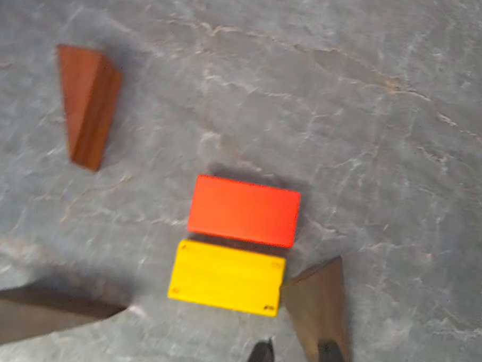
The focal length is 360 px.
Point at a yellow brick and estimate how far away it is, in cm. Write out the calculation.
Pixel: (227, 278)
Endpoints: (174, 268), (280, 287)
Span in pixels = √((280 - 174)² + (287 - 268)²) = 108 px
True span ≈ 5.8 cm
Distance from the camera = focal length · true span / span in pixels = 360 · 5.8 / 108 = 19.3 cm
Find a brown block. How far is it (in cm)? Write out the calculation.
Pixel: (89, 76)
Endpoints: (64, 109), (115, 103)
Span in pixels = √((115 - 64)² + (109 - 103)²) = 51 px
True span ≈ 2.9 cm
Distance from the camera = focal length · true span / span in pixels = 360 · 2.9 / 51 = 20.5 cm
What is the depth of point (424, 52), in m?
0.25
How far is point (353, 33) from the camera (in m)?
0.25
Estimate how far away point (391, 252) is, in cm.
21.7
